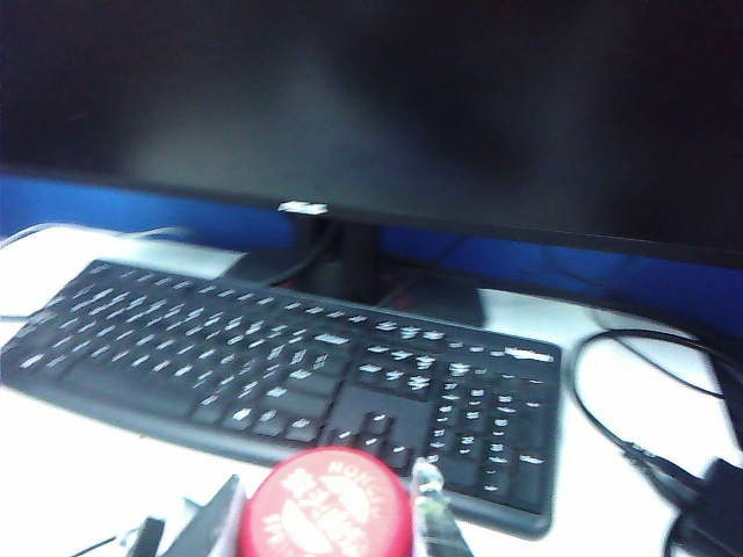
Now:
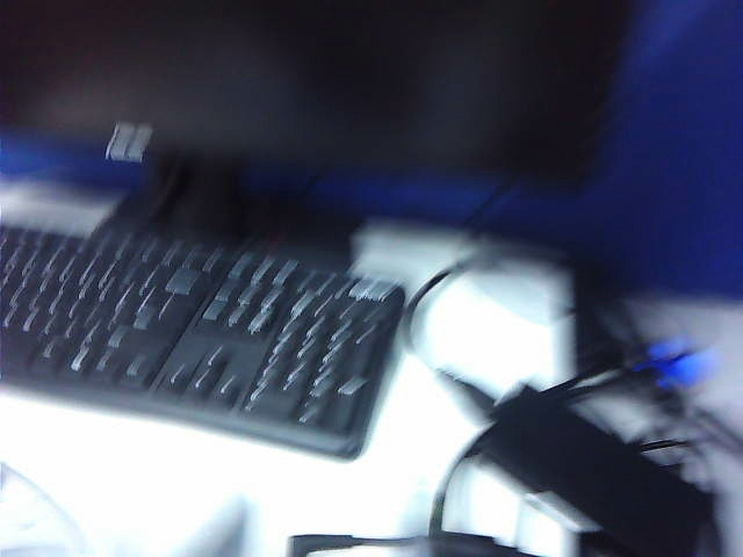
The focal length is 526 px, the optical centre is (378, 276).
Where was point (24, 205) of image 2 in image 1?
[142, 245]
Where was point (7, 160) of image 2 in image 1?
[126, 200]
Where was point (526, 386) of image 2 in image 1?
[721, 460]
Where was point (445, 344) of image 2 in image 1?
[608, 410]
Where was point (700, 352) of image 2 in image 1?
out of view
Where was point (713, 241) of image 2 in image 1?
out of view
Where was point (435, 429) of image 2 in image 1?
[623, 505]
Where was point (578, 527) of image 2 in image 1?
out of view
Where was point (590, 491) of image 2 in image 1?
out of view
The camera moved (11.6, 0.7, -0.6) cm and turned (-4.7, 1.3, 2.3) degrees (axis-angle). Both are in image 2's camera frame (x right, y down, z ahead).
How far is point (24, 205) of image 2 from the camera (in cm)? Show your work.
Match in image 1: (142, 245)
Lens distortion: small
Corrected for the turn = (142, 245) rotated by (4.7, -1.3, -2.3) degrees = (124, 211)
Disparity in x = 124 − 24 = 100 px
Pixels from centre = 124 − 378 = -254 px
Depth = (focal length × move right − pixels from centre × move ahead) ÷ disparity = (526 × 11.6 − (-254) × (-0.6)) ÷ 100 = (6101.6 − 152.4) ÷ 100 = 5949.2 ÷ 100 = 59.5 cm
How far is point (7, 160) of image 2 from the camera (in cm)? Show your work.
Match in image 1: (126, 200)
Lens distortion: small
Corrected for the turn = (126, 200) rotated by (4.7, -1.3, -2.3) degrees = (103, 165)
Disparity in x = 103 − 7 = 96 px
Pixels from centre = 103 − 378 = -275 px
Depth = (focal length × move right − pixels from centre × move ahead) ÷ disparity = (526 × 11.6 − (-275) × (-0.6)) ÷ 96 = (6101.6 − 165) ÷ 96 = 5936.6 ÷ 96 = 61.8 cm
